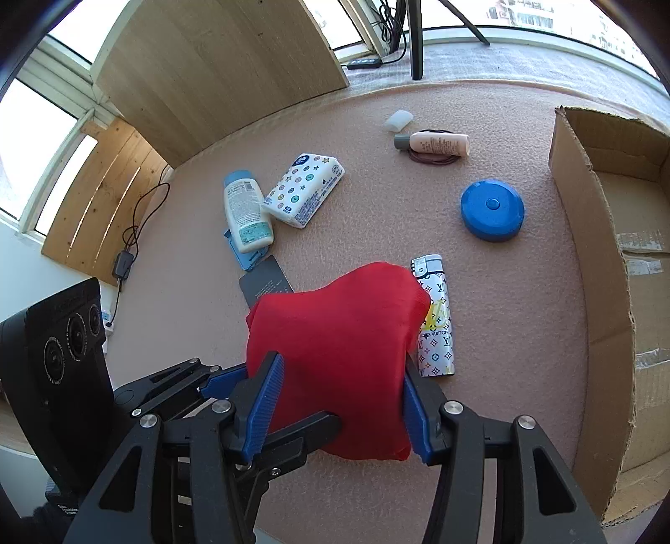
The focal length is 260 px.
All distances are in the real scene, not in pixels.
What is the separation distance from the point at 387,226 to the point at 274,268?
0.114m

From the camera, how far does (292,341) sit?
11.7 centimetres

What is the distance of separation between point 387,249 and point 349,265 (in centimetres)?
3.3

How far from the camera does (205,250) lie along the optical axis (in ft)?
1.053

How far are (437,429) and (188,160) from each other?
727mm

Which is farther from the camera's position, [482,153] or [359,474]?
[482,153]

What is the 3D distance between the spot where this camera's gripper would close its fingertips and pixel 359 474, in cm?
9.8

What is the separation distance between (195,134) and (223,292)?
1.474 ft

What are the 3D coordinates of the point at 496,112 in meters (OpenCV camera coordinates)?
(0.168, -0.187, 0.183)

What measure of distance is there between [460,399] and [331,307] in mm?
104

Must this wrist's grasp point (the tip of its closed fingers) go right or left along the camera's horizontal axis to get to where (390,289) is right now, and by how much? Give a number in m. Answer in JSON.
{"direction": "right", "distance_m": 0.022}

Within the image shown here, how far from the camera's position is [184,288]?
0.320 metres

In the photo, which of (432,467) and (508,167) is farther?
(508,167)

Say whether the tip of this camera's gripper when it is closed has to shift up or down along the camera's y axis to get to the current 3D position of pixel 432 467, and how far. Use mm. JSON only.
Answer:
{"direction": "down", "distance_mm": 79}

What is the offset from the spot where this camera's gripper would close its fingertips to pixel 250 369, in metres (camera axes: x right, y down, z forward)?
(-0.048, 0.007, 0.003)

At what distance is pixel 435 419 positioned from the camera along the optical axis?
7.1cm

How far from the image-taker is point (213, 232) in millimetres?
326

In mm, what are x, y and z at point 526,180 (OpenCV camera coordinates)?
(156, -90, 155)

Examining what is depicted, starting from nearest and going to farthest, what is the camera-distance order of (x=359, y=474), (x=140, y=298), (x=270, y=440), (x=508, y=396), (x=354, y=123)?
1. (x=270, y=440)
2. (x=508, y=396)
3. (x=359, y=474)
4. (x=354, y=123)
5. (x=140, y=298)

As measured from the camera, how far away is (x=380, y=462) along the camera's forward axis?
0.147 meters

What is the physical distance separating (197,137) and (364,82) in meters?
0.402

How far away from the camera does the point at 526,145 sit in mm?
160

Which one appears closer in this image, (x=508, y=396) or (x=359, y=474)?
(x=508, y=396)

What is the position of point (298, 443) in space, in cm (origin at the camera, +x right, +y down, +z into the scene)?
(-1.6, 6.5, 9.6)

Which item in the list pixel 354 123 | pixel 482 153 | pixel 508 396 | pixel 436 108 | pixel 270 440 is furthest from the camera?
pixel 354 123

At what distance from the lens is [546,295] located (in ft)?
0.428

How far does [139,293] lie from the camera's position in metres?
0.417
